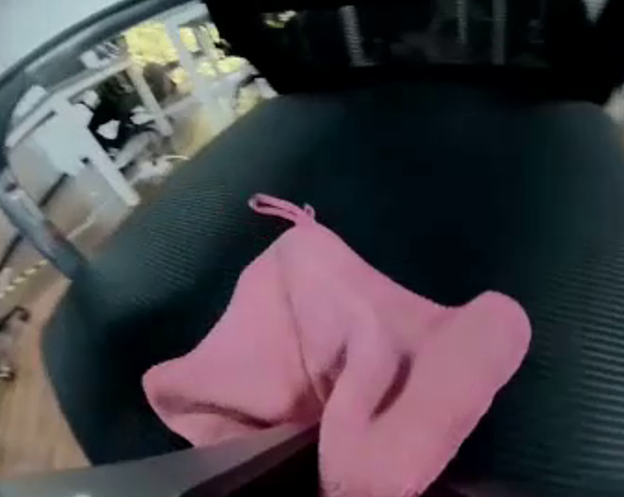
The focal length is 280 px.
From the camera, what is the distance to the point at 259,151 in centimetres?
29.0

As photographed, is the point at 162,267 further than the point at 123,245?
No

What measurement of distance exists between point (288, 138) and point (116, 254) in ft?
0.68

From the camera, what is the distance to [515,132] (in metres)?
0.20

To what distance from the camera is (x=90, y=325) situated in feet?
0.64

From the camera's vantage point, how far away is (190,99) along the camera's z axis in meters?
2.94

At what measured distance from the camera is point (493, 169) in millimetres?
173

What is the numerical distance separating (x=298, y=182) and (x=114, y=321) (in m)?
0.18

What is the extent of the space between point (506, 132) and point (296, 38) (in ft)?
0.95

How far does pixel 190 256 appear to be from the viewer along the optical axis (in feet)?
0.67

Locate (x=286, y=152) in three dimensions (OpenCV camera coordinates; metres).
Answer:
(-0.025, -0.092, 0.268)

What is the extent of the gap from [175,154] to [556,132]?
2051 millimetres

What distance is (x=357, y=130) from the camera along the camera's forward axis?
260mm

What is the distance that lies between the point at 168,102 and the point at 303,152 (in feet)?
11.54

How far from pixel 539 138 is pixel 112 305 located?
369 millimetres

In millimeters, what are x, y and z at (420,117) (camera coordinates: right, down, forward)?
(100, -127, 247)

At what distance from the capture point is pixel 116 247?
0.852 feet

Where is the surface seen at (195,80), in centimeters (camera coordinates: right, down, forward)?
(-50.1, -71.7, 110.7)

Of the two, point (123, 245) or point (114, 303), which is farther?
point (123, 245)

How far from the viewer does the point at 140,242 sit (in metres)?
0.25
